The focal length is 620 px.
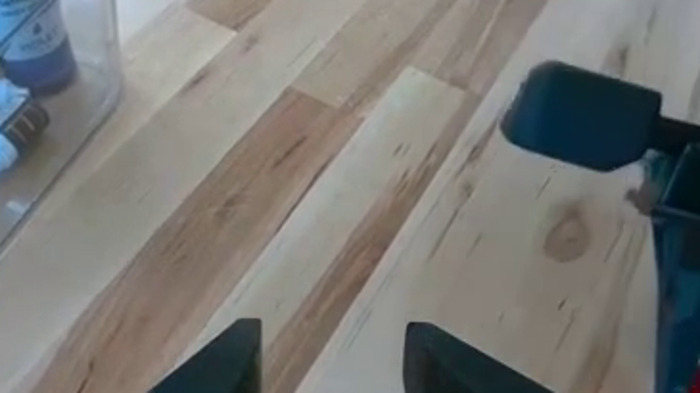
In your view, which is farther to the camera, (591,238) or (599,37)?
(599,37)

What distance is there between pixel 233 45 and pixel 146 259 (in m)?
0.143

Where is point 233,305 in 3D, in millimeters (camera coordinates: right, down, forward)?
(-49, 45, 251)

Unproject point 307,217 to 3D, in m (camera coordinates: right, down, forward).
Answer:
(-0.020, 0.010, 0.283)

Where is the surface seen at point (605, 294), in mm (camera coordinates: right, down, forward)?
(111, 43, 282)

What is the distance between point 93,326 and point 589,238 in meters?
0.224

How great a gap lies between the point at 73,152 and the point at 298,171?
4.22 inches

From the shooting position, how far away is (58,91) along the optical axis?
0.306 m

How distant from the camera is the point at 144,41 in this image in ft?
1.108

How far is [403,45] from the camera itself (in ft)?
1.193

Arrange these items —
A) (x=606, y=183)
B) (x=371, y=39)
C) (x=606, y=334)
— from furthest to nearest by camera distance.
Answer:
(x=371, y=39) > (x=606, y=183) > (x=606, y=334)

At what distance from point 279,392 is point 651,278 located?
0.176 metres

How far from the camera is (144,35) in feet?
1.118

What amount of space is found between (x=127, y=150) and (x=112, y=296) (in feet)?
0.258

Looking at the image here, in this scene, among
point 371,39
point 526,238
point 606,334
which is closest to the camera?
point 606,334

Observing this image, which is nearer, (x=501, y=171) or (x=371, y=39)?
(x=501, y=171)

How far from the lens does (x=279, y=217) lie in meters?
0.281

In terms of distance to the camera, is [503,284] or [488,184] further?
[488,184]

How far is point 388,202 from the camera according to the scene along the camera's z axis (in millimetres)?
295

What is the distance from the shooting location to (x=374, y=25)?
0.370m

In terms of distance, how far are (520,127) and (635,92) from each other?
0.119ft

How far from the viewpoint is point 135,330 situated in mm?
238

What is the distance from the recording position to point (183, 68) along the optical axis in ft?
1.081
